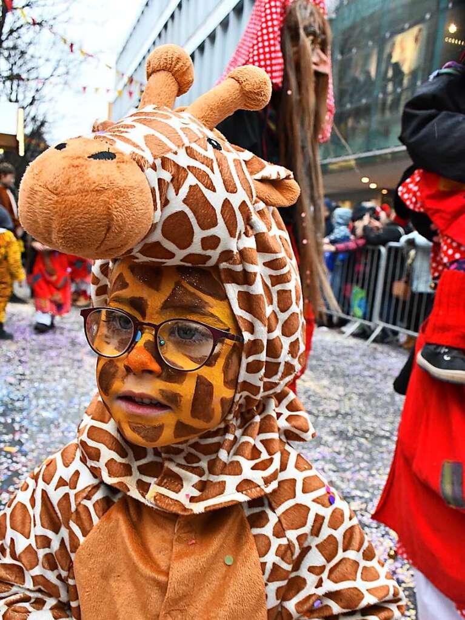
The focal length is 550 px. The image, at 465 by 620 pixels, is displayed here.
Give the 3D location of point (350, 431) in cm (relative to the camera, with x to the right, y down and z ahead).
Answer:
(69, 71, 320)

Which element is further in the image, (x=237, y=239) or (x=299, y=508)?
(x=299, y=508)

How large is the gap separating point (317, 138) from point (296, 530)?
57.9 inches

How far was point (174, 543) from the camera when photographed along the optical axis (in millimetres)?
814

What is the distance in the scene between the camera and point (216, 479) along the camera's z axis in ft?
2.68

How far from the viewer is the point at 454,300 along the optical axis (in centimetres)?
133

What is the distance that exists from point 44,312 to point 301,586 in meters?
4.57

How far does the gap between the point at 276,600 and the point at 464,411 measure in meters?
0.72

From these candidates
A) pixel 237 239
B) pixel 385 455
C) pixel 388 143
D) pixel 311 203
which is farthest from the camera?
pixel 388 143

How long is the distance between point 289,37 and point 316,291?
2.82 feet

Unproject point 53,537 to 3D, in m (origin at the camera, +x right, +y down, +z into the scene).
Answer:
(-0.29, 0.36, 0.87)

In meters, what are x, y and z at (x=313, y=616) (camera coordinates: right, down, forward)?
(0.13, 0.49, 0.87)

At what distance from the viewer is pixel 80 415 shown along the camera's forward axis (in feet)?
10.0

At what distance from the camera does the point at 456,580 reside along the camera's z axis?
50.5 inches

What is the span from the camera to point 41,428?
2787mm

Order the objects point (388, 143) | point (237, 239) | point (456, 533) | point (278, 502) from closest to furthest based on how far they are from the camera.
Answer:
point (237, 239)
point (278, 502)
point (456, 533)
point (388, 143)

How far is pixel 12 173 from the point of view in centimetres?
113

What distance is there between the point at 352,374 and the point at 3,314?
2858mm

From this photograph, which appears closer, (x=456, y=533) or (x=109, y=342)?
(x=109, y=342)

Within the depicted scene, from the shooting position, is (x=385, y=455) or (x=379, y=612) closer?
(x=379, y=612)

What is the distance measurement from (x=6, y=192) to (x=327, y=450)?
2041mm

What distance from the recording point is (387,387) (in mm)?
4168

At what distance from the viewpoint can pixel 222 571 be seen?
0.81 metres
